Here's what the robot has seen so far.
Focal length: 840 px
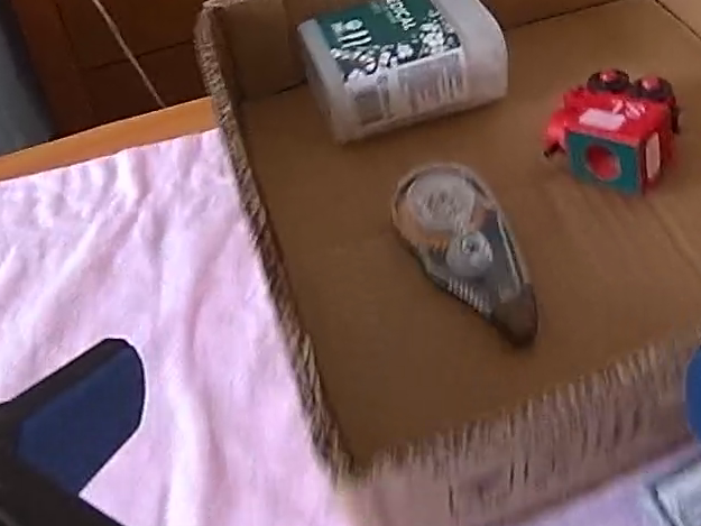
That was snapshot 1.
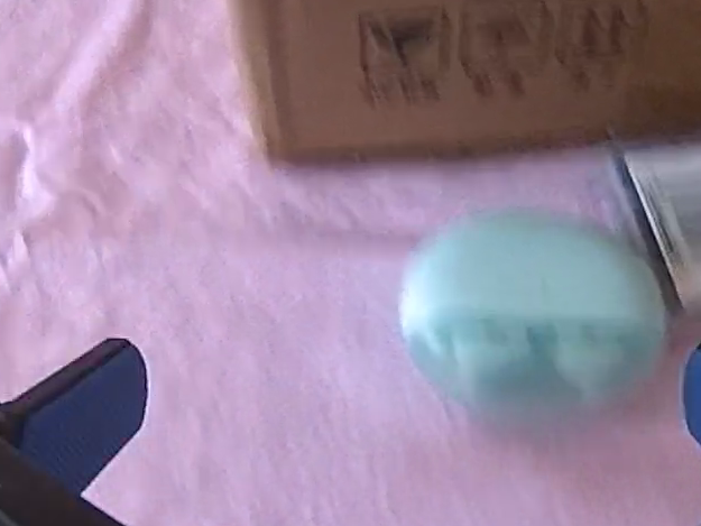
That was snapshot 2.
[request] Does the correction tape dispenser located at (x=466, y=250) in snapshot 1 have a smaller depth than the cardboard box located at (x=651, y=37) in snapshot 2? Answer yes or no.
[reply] no
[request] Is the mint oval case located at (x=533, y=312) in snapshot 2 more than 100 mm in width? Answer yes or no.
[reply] no
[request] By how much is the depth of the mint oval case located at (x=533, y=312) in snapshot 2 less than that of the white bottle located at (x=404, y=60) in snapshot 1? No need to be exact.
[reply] 186 mm
